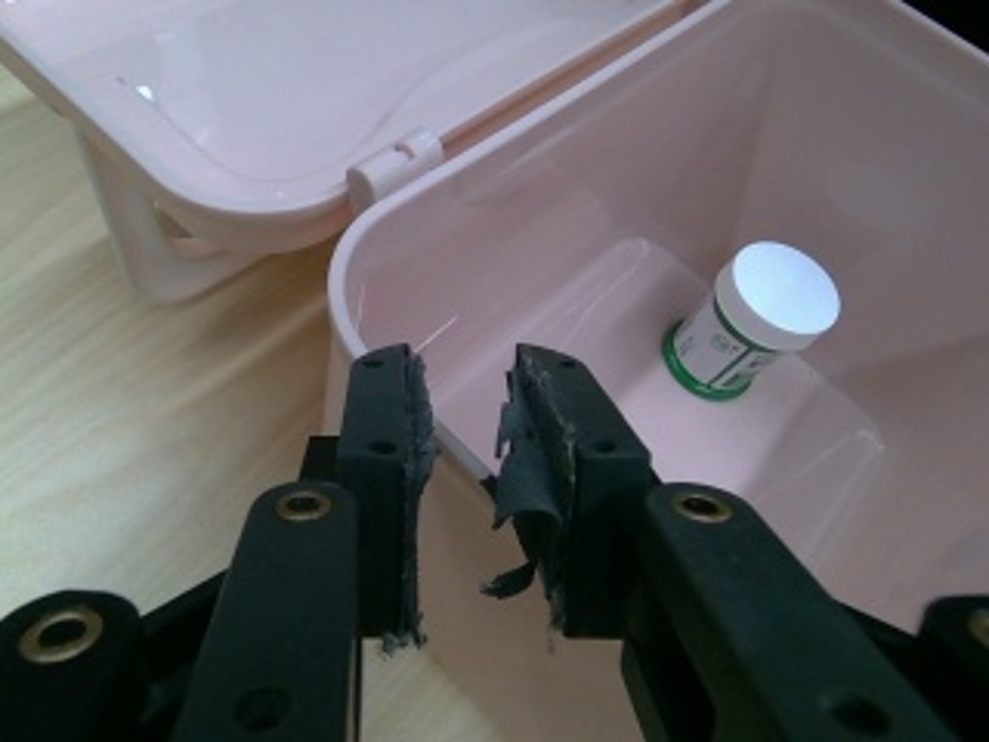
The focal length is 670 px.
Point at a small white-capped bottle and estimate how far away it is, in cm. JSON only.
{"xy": [771, 307], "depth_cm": 23.1}
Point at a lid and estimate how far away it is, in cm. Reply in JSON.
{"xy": [236, 97], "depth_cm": 18.8}
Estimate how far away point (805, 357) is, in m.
0.29
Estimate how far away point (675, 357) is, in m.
0.28
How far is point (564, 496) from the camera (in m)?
0.08
